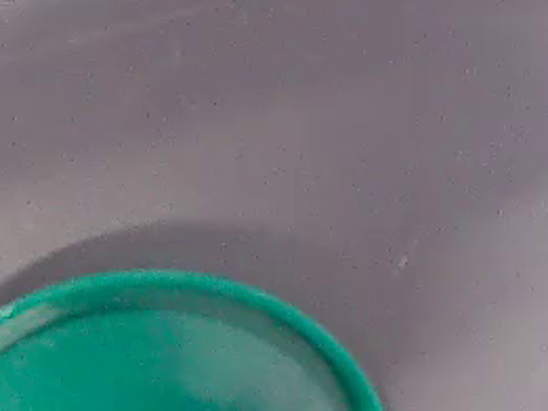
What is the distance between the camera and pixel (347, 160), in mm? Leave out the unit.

97

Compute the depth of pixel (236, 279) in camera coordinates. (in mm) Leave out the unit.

90

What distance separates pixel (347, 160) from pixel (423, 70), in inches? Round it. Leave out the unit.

1

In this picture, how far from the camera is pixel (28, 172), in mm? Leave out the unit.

80

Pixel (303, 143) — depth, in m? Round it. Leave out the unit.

0.09

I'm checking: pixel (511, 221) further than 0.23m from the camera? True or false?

False

